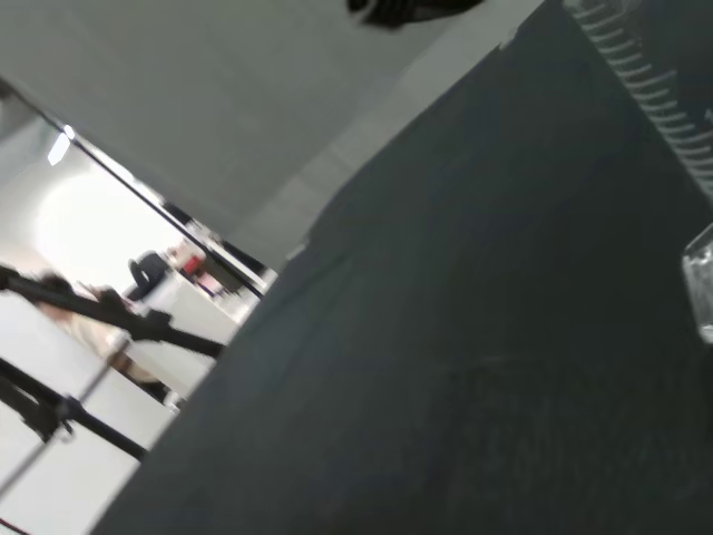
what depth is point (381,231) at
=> It's roughly 553 mm from the lens.
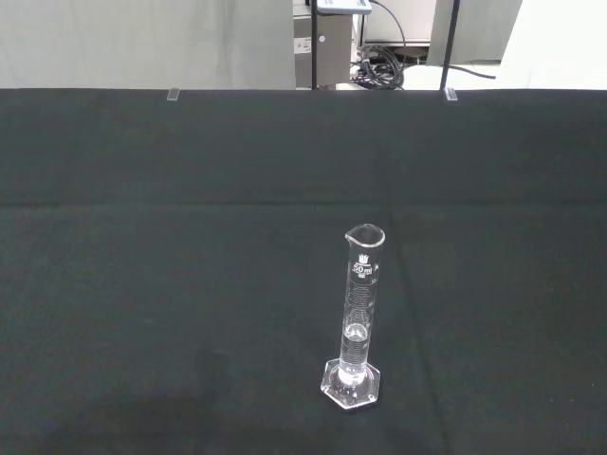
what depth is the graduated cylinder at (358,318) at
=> It's roughly 507 mm from the lens.
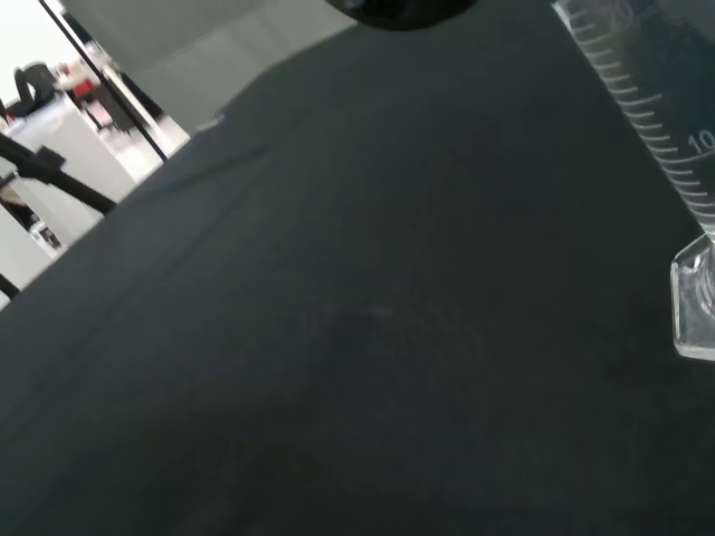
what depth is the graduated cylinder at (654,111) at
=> It's roughly 138 mm from the lens.
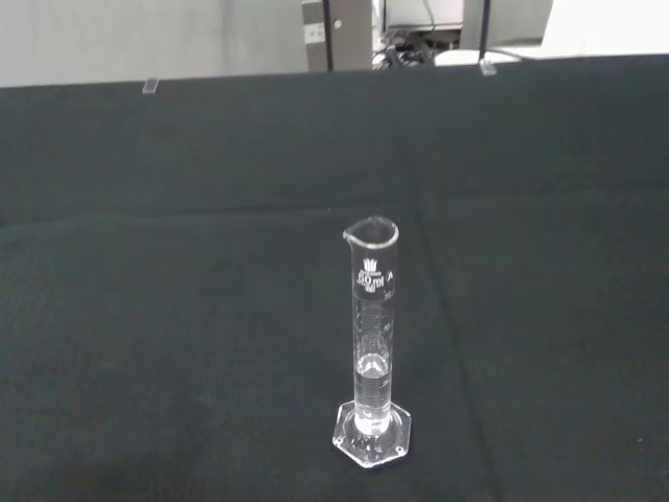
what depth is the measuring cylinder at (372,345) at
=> It's roughly 410 mm from the lens.
